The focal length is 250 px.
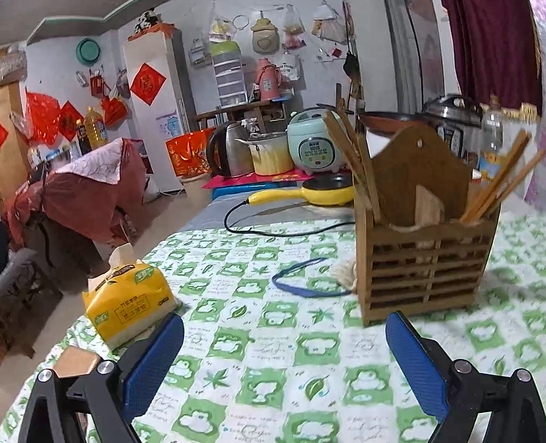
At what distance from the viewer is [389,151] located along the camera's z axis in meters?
0.223

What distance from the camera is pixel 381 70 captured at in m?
1.726

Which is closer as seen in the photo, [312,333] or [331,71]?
[312,333]

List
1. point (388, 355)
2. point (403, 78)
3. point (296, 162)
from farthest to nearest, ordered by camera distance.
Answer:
point (403, 78)
point (296, 162)
point (388, 355)

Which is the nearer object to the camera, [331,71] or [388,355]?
[388,355]

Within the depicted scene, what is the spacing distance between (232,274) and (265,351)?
161 mm

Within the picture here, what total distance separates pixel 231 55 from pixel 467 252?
213.1cm

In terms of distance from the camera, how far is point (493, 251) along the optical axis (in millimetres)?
292

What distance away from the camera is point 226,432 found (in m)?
0.149

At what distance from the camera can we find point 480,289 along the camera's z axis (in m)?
0.232

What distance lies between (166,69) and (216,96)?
0.591 m

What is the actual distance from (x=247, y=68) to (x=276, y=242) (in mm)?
2183

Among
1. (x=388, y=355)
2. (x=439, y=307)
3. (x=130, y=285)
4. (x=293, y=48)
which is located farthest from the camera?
(x=293, y=48)

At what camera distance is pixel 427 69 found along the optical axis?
5.418 feet

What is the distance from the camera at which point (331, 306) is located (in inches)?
10.81

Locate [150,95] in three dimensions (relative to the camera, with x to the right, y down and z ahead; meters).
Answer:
(-1.175, -1.231, 1.982)

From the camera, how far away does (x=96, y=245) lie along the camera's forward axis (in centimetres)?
154.0

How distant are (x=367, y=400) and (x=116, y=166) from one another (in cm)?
180.9

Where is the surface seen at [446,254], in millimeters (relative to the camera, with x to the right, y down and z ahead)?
(167, 29, 200)

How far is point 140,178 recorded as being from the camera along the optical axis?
70.47 inches

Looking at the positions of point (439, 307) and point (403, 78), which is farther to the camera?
point (403, 78)

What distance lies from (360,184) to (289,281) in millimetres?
173

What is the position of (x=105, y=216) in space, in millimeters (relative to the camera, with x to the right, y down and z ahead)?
(-1099, -60, 1380)
